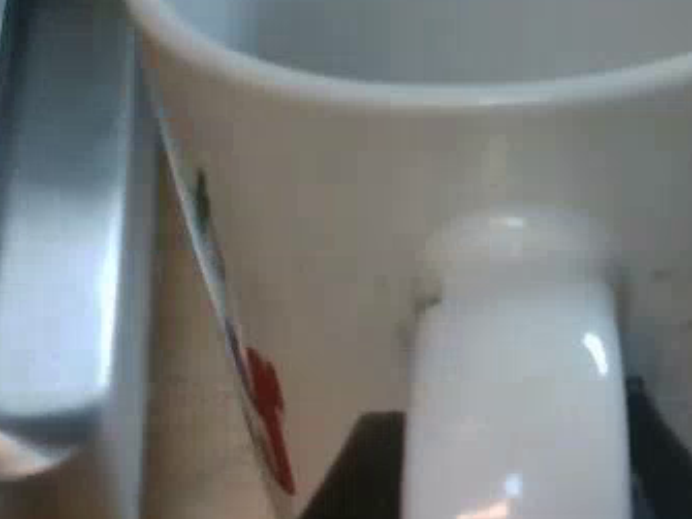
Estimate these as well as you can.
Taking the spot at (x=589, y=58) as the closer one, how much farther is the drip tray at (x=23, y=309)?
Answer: About 38mm.
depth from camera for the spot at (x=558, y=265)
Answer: About 102mm.
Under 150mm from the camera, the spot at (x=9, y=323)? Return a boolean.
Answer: False
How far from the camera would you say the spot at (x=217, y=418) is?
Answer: About 255mm.
